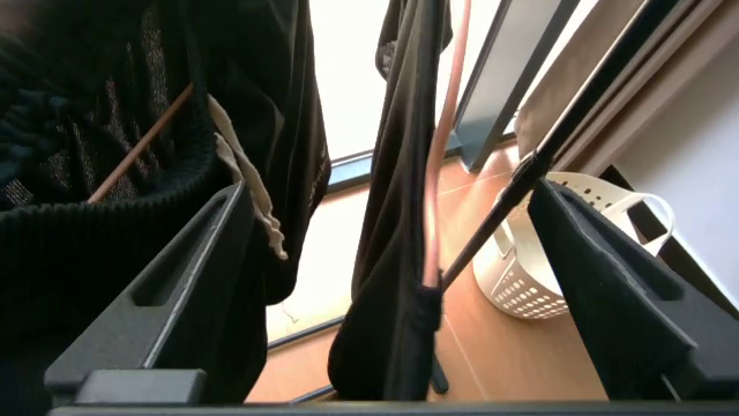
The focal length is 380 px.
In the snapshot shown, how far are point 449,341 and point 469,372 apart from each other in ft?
0.327

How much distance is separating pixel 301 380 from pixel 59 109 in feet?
3.371

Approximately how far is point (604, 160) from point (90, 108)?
1.437 m

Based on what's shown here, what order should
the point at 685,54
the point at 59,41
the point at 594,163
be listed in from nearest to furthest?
the point at 59,41, the point at 685,54, the point at 594,163

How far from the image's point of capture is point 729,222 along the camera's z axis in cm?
108.5

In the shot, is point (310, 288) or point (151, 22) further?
point (310, 288)

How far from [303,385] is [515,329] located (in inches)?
25.91

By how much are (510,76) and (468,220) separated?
1.676 feet

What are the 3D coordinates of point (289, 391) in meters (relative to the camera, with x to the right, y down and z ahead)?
(-0.212, 0.501, 1.031)

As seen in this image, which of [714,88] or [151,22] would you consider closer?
[151,22]

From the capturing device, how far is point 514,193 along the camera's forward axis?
0.471 m

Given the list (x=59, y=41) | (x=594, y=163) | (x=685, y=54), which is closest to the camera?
(x=59, y=41)

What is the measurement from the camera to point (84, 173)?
0.183 meters

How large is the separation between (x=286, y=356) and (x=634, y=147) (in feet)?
4.414

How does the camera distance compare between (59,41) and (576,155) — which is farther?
(576,155)

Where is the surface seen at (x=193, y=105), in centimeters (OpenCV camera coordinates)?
(-9.4, -5.6, 20.4)

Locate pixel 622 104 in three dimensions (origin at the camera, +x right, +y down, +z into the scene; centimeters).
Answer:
(76.3, -31.1, 110.8)

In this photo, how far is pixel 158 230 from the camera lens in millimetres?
168

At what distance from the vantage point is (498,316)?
117.9 cm

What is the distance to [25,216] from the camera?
0.402ft

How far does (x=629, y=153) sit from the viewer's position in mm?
1322

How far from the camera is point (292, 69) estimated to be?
27.0cm

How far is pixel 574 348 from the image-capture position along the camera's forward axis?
113.8 cm
